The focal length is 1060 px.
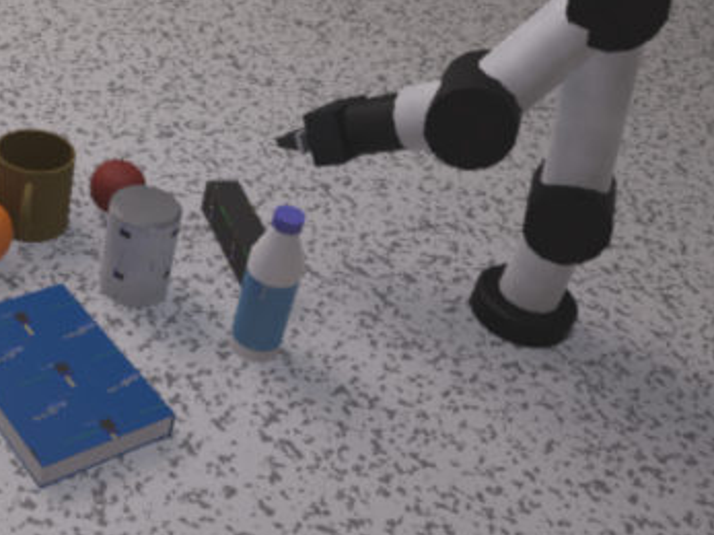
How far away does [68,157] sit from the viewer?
3.722ft

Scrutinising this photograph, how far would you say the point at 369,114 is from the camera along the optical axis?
1.093 meters

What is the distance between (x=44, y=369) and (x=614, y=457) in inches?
22.05

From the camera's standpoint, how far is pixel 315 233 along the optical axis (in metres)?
1.277

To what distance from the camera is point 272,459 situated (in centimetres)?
97.2

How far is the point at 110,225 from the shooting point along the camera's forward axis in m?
1.039

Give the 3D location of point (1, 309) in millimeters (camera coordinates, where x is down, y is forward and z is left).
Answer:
(41, 986, 342)

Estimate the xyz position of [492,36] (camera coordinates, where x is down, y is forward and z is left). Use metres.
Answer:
(-0.389, 1.870, -0.220)

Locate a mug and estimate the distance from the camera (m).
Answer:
(33, 192), 1.083 m

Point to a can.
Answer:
(138, 245)

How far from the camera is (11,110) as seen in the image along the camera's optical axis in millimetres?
1324

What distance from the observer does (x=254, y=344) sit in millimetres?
1055

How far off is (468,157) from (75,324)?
40.6cm

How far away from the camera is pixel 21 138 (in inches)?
44.53

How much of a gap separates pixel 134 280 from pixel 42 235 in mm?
143
